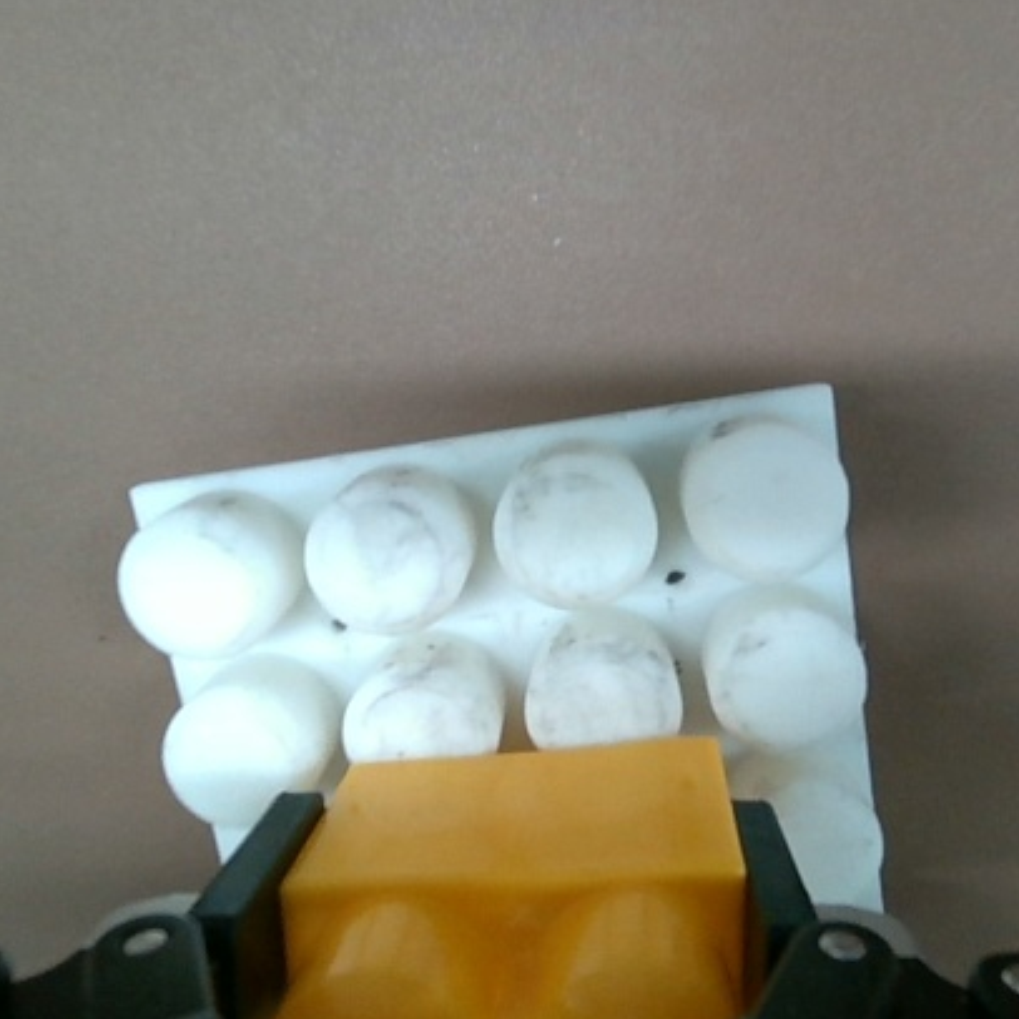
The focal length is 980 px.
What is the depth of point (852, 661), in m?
0.16
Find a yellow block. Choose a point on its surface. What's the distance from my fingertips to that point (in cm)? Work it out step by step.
Where the fingertips would meet: pixel (524, 840), depth ≈ 16.4 cm
Yellow block: pixel (530, 826), depth ≈ 13.7 cm
Ahead = object depth - fingertip depth = 13.7 - 16.4 = -2.7 cm
Right of the fingertips ≈ 0.3 cm
Down from the fingertips ≈ -1.2 cm
Straight-line distance = √(ahead² + right² + down²) = √((-2.7)² + 0.3² + (-1.2)²) = 3.0 cm
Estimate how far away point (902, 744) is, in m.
0.19
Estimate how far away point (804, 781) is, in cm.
16.7
